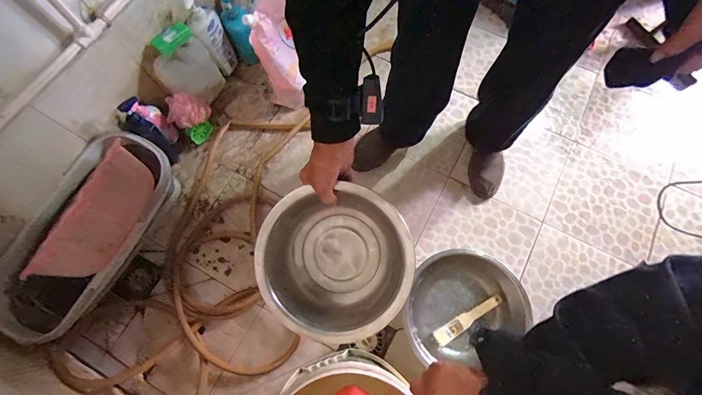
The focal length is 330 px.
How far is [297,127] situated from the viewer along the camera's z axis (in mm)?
1070

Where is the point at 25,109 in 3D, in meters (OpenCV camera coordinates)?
(-0.689, -0.187, 0.694)

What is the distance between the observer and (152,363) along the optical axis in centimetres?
81.0

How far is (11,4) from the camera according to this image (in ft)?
2.280

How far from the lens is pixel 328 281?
67.4 centimetres

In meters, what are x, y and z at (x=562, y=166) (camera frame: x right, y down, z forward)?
(0.666, -0.096, 1.030)

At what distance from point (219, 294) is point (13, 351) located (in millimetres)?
444

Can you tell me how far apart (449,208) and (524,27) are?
0.530 metres

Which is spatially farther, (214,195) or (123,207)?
(214,195)

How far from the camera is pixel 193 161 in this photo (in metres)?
1.048

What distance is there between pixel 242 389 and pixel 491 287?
2.345 feet

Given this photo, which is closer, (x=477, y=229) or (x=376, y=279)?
(x=376, y=279)

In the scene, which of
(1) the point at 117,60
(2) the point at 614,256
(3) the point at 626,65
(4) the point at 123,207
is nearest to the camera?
(3) the point at 626,65

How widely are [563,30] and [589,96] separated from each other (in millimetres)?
736

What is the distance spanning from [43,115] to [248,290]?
62.6 cm

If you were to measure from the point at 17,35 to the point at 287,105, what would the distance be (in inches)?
26.10

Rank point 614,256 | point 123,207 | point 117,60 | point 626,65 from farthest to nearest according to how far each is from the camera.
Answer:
point 614,256, point 117,60, point 123,207, point 626,65

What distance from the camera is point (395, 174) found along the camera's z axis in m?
1.043

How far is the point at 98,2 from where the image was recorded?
741 mm

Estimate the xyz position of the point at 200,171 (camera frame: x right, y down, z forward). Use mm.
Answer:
(-476, -81, 1040)

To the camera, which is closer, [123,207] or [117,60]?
[123,207]

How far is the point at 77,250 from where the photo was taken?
0.671m

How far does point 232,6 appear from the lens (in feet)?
3.283
